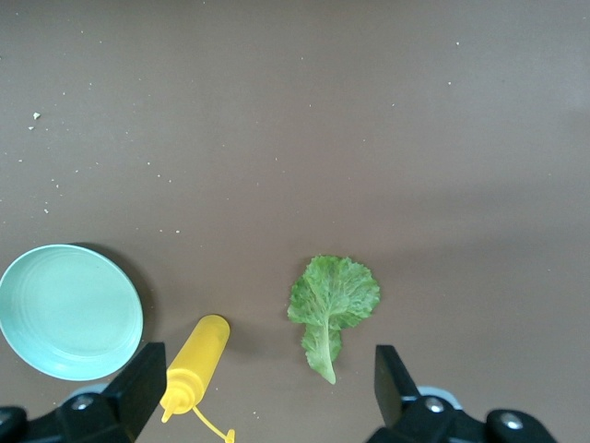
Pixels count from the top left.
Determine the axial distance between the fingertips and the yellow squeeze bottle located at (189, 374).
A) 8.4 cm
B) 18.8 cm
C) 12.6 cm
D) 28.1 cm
B) 18.8 cm
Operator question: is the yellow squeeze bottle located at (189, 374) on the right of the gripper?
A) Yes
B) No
B) No
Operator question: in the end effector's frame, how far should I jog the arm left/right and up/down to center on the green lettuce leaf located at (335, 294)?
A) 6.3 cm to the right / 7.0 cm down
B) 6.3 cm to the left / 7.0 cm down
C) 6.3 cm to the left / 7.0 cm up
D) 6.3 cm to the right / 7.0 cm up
A) 6.3 cm to the right / 7.0 cm down
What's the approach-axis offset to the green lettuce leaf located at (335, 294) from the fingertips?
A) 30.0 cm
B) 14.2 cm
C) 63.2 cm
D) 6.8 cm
A) 30.0 cm
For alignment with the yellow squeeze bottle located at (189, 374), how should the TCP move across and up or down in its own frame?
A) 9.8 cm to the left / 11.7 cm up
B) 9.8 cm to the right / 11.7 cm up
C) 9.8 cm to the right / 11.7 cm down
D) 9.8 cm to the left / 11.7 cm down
D) 9.8 cm to the left / 11.7 cm down
